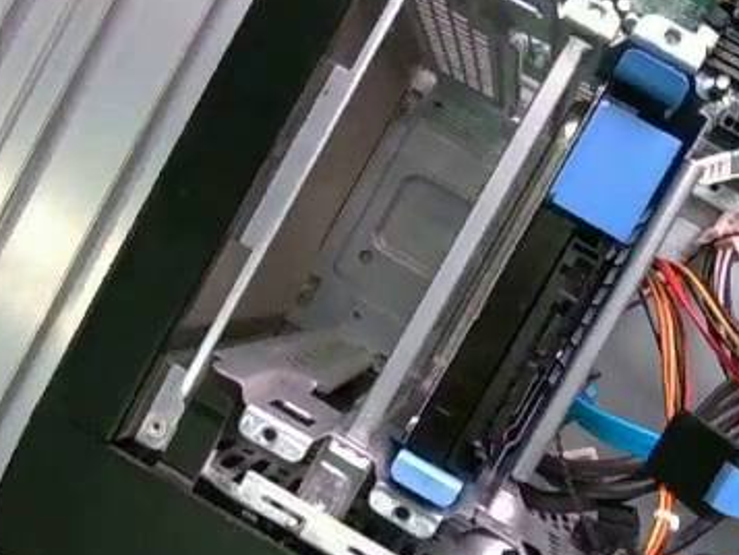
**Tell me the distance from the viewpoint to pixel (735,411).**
Approximately 26.6 cm

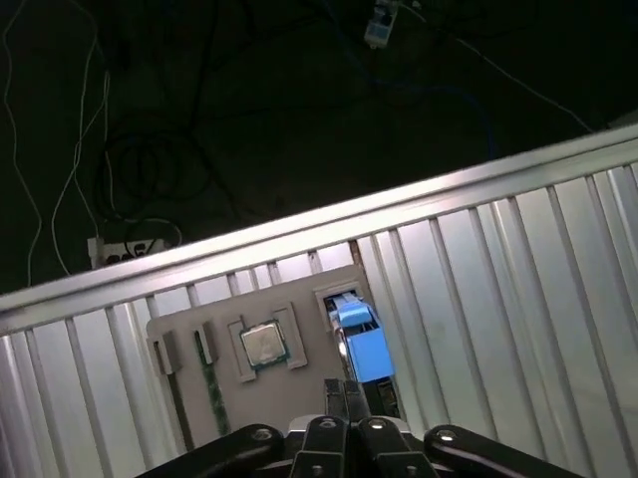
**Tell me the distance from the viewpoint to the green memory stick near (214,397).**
Approximately 34.4 cm

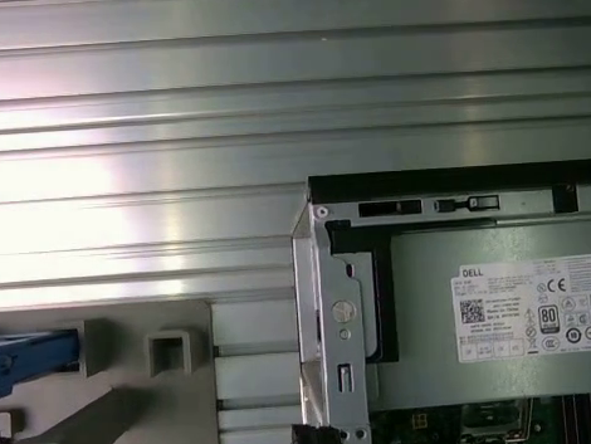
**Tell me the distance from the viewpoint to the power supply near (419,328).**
Approximately 21.6 cm

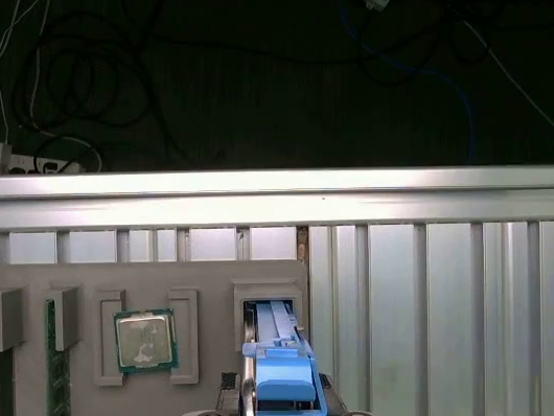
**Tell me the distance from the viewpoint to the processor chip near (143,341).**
Approximately 24.7 cm

